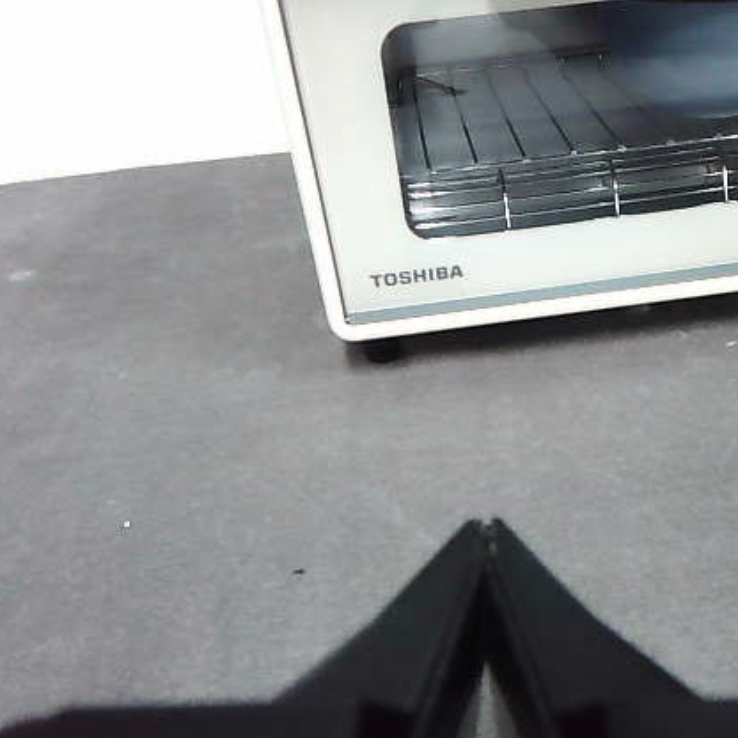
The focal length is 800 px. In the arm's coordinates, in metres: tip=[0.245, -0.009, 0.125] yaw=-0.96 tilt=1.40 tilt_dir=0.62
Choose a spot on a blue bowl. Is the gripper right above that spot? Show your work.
Blue bowl: pixel (710, 54)
Where the gripper would land: below the image
Error right in the image ≈ 0.093 m
Error up in the image ≈ 0.256 m
Image right, in the arm's axes = (cos(yaw), sin(yaw)) = (cos(-0.96), sin(-0.96)) = (0.574, -0.819)
Image up, in the arm's axes = (-sin(yaw), cos(yaw)) = (0.819, 0.574)
Move = error right × image right + error up × image up = 0.093 × (0.574, -0.819) + 0.256 × (0.819, 0.574) = (0.263, 0.071) m
Goal = tip + move = (0.245, -0.009) + (0.263, 0.071) = (0.508, 0.062) m
Length of the move = √(0.263² + 0.071²) = 0.272 m
Lined up (within 0.02 m)? 0.272 ≥ 0.02, so no
